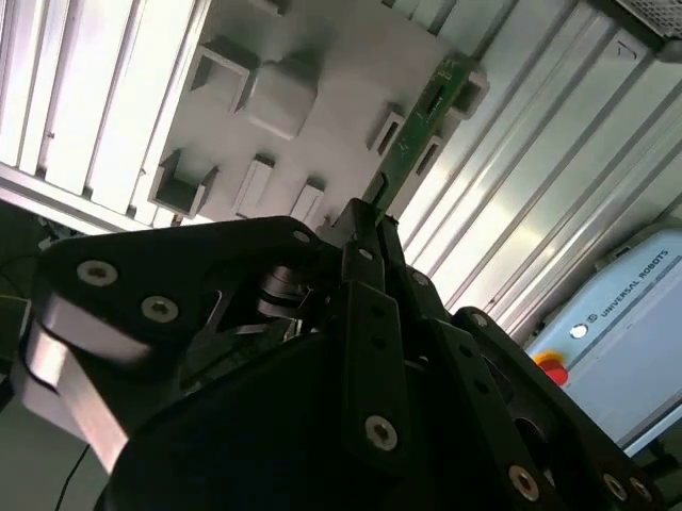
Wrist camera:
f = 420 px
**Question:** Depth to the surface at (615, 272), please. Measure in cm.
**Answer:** Somewhere near 37.6 cm.

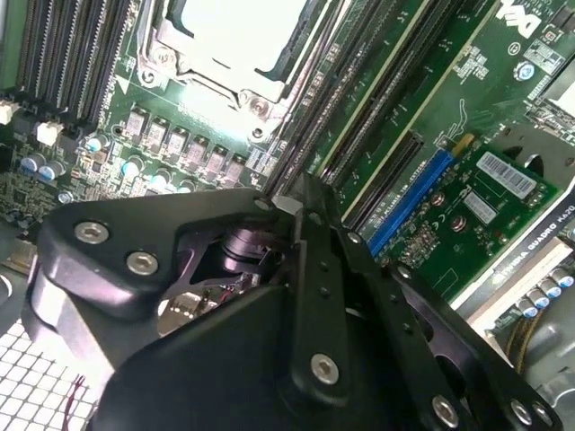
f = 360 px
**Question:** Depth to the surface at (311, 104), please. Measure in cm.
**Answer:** Somewhere near 16.6 cm.

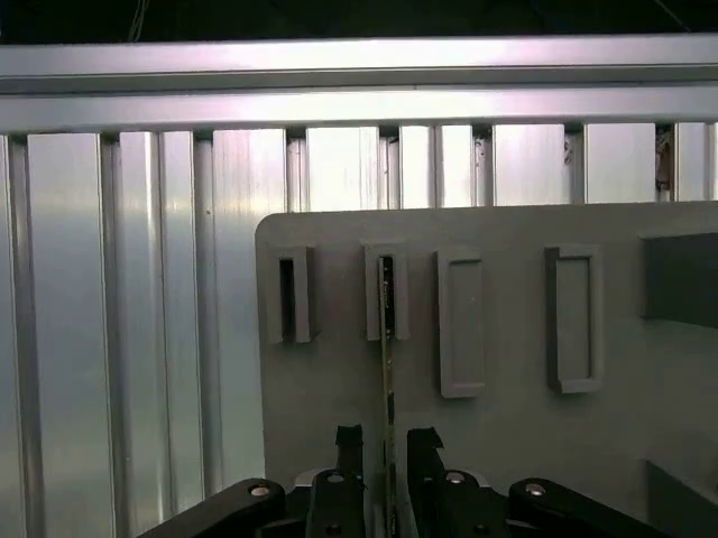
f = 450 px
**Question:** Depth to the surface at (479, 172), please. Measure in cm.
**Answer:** Somewhere near 19.1 cm.

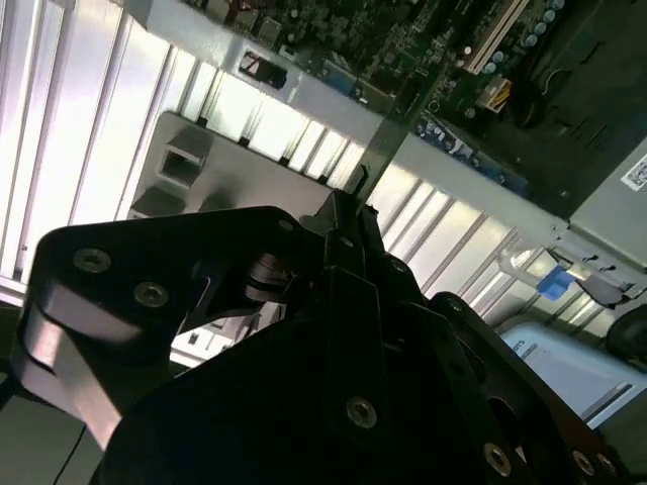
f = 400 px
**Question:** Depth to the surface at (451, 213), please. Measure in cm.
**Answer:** Somewhere near 39.5 cm.

